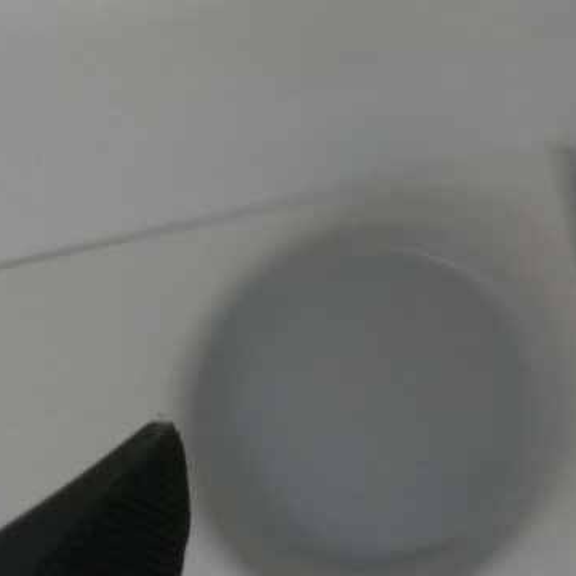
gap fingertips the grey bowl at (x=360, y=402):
25 cm
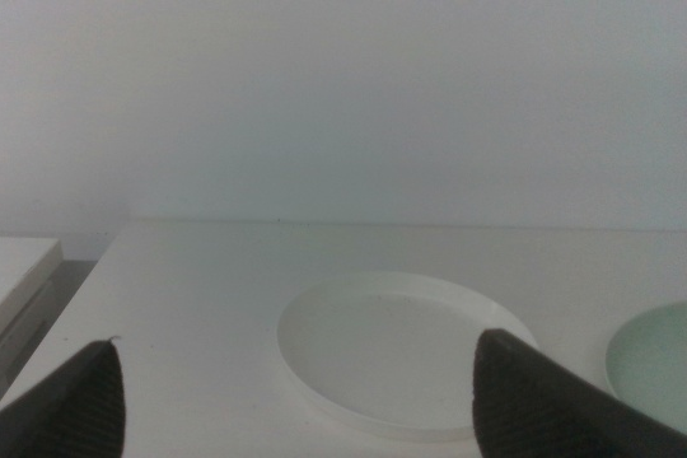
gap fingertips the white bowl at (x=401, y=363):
31 cm
